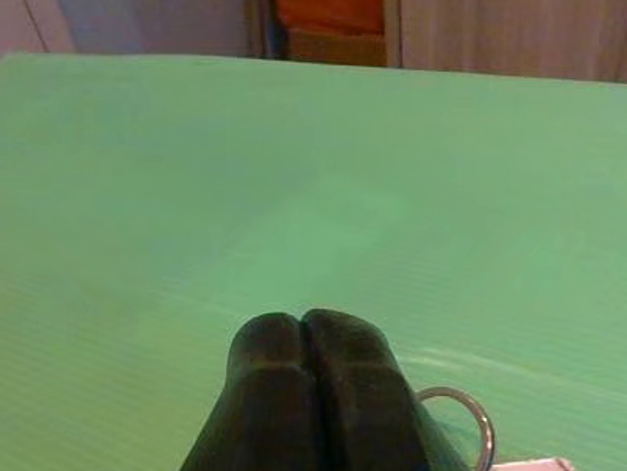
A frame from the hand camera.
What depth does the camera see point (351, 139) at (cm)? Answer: Approx. 28.5 cm.
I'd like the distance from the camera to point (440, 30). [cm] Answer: Approx. 77.0 cm.
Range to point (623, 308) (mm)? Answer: Approx. 194 mm.
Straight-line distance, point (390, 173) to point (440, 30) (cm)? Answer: Approx. 56.2 cm.
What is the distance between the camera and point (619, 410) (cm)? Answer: Approx. 16.7 cm.
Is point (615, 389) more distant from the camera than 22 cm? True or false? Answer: False.
